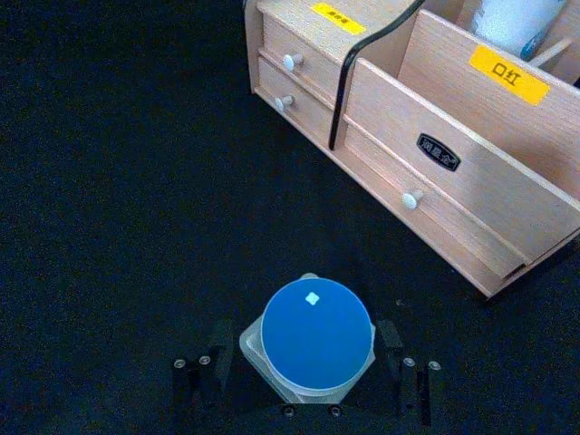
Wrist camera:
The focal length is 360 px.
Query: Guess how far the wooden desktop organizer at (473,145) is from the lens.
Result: around 19.5cm
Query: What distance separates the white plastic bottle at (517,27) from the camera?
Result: around 21.2cm
